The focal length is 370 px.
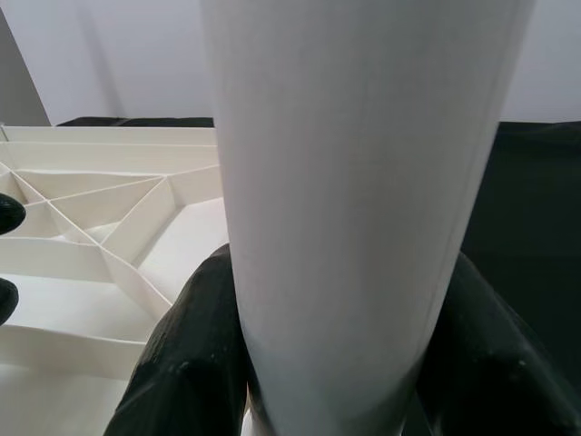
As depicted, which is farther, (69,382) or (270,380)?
(69,382)

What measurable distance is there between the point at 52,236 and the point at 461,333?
37.9 cm

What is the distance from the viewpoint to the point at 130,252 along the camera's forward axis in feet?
1.009

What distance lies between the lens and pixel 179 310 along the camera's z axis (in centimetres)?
6.1

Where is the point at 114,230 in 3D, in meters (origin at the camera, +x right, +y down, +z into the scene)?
(-0.150, 0.016, 0.309)

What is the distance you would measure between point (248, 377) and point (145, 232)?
28.9cm

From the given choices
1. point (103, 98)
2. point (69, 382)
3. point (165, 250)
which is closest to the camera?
point (69, 382)

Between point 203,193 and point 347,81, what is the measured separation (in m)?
0.363

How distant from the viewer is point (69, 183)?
17.24 inches

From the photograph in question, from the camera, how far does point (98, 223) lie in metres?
0.355

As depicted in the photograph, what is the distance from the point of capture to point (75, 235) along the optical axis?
323 millimetres

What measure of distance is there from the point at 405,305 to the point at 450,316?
0.041ft

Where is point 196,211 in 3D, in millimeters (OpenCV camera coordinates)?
(-95, 0, 368)

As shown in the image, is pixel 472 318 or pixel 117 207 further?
pixel 117 207

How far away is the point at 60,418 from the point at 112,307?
0.279 feet

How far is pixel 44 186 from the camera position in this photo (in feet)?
1.391

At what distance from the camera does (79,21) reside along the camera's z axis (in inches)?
22.52

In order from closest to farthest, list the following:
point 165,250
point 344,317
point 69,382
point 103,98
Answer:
1. point 344,317
2. point 69,382
3. point 165,250
4. point 103,98

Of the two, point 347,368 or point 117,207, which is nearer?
point 347,368

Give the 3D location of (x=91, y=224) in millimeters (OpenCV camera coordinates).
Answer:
(-193, 13, 351)

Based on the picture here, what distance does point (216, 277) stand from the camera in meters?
0.066

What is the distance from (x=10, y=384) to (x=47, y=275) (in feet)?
0.353

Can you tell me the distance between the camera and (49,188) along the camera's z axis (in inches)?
16.71
